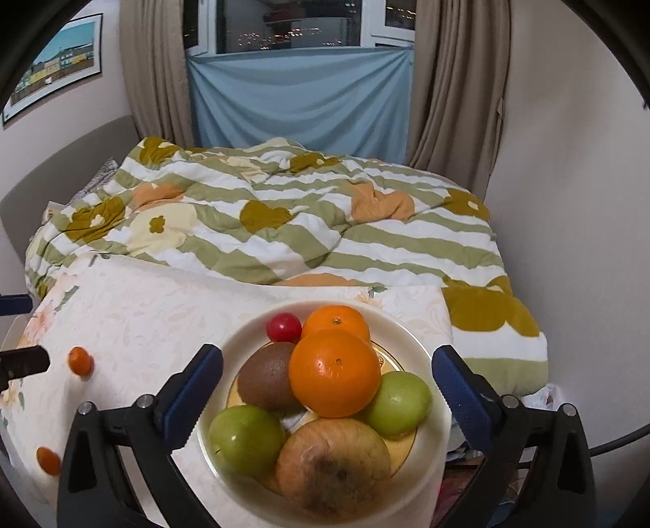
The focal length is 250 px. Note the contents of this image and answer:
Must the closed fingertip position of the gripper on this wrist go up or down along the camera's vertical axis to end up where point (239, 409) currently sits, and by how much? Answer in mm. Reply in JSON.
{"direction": "down", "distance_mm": 51}

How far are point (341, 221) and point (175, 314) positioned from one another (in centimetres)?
51.1

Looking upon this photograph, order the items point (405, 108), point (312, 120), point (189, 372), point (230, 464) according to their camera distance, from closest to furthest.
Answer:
1. point (189, 372)
2. point (230, 464)
3. point (405, 108)
4. point (312, 120)

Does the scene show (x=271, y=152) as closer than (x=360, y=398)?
No

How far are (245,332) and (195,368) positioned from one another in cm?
12.8

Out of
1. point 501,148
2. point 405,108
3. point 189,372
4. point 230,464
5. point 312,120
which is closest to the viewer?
point 189,372

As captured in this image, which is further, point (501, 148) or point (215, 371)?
point (501, 148)

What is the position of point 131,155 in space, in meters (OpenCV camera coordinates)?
(-0.930, -0.588, 0.810)

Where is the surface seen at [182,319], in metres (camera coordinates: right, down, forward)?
(-0.163, 0.047, 0.248)

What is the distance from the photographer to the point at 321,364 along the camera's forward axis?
0.450ft

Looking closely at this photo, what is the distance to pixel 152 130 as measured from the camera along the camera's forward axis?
1.094m

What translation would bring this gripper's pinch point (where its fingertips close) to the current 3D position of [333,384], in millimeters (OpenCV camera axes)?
(3, 23, 2)

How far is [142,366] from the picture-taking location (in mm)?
201

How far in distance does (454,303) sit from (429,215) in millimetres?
412

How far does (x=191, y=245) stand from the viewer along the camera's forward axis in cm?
61.3

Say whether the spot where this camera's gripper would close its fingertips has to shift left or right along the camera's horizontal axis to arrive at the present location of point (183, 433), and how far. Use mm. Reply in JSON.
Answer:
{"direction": "left", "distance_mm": 49}

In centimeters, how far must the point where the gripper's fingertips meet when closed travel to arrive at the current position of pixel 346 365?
1.8

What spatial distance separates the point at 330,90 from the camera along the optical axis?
1049 millimetres

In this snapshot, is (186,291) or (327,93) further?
(327,93)

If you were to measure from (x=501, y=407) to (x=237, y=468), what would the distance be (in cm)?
14.9

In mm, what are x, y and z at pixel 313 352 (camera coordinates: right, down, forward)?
(-7, 44, 143)

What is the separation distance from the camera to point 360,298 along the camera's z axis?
28.3 centimetres

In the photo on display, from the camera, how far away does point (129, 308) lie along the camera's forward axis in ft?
0.828

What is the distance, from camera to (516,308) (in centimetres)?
35.5

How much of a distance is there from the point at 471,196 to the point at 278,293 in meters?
0.926

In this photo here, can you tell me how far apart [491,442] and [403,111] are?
56.07 inches

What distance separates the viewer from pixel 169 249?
2.013 feet
